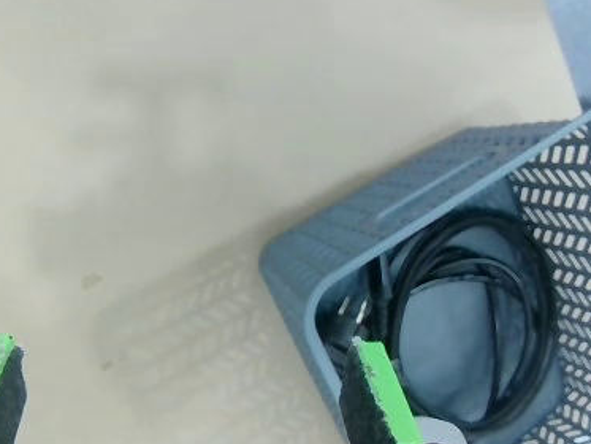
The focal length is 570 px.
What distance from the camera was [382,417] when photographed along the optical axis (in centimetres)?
10.3

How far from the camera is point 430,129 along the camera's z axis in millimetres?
405

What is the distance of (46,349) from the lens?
347mm

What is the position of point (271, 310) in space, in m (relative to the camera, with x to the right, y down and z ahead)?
(-0.016, 0.060, 0.389)

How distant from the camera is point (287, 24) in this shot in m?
0.36

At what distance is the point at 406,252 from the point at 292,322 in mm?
109

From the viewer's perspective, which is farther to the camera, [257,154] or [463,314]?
[463,314]

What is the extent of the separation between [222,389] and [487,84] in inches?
11.65

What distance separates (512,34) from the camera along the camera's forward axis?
41.6 cm

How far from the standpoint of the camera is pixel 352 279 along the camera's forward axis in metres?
0.40

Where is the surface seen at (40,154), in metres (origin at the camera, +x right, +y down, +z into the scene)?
(-0.156, -0.041, 0.327)

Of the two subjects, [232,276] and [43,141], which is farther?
[232,276]

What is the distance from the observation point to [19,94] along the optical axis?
1.040 ft

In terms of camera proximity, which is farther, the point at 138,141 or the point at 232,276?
the point at 232,276

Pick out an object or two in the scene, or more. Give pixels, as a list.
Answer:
- coiled black cord (471, 308)

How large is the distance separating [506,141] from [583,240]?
10.8cm

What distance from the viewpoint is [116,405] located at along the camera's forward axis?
0.37m

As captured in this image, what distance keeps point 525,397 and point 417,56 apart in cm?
27.5
